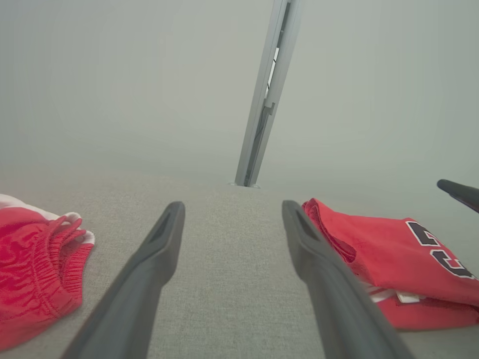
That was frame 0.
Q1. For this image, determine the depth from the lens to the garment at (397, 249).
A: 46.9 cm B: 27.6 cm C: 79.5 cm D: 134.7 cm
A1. B

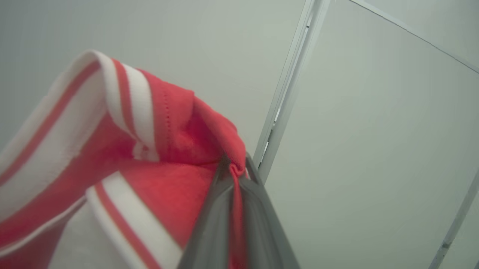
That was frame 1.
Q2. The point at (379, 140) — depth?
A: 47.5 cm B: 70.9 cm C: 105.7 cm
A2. B

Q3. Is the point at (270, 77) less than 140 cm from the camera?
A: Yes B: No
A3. A

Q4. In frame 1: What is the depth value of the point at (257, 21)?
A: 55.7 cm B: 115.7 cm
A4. A

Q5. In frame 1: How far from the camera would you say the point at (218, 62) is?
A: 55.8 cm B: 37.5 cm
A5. A

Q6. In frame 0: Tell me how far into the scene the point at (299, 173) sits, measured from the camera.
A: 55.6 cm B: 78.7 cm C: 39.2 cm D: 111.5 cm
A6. B

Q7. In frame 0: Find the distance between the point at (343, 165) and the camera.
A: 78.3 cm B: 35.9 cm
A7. A

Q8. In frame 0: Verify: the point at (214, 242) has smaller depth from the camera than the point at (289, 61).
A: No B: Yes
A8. B

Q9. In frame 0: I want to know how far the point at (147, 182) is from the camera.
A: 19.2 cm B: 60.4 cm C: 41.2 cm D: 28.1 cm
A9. C

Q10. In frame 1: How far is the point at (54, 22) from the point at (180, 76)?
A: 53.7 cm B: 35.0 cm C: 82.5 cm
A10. B

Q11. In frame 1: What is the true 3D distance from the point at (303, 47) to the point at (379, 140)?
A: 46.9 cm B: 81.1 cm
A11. A

